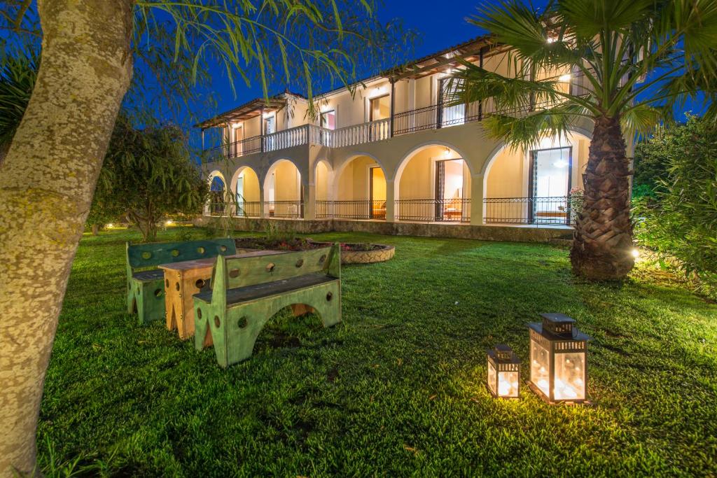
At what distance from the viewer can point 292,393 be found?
2.08m

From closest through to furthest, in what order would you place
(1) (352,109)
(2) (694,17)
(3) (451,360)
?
(3) (451,360) → (2) (694,17) → (1) (352,109)

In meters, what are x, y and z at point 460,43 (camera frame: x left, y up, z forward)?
(-3.42, 6.57, 10.79)

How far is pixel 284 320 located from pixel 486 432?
2.33 m

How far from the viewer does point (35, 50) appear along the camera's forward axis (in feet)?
9.12

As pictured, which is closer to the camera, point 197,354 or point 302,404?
point 302,404

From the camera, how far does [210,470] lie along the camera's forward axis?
148cm

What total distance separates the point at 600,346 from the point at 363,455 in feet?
7.92

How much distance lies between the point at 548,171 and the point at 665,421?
1252cm

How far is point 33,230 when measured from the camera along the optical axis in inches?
39.1

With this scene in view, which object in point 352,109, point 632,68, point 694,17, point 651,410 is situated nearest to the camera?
point 651,410

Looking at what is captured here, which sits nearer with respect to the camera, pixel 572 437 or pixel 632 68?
pixel 572 437

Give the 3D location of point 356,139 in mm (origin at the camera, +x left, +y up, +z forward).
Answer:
(116, 4686, 15164)

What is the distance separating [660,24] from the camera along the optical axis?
12.6ft

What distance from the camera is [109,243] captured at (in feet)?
36.1

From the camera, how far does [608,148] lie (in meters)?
5.05

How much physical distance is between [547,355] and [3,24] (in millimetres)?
5294

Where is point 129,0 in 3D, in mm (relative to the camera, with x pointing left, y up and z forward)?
(871, 907, 1222)

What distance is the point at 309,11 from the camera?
178 cm

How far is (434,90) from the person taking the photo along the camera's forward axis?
1367cm

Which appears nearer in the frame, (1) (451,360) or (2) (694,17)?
(1) (451,360)

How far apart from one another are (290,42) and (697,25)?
429cm

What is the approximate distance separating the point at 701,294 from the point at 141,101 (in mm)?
7086
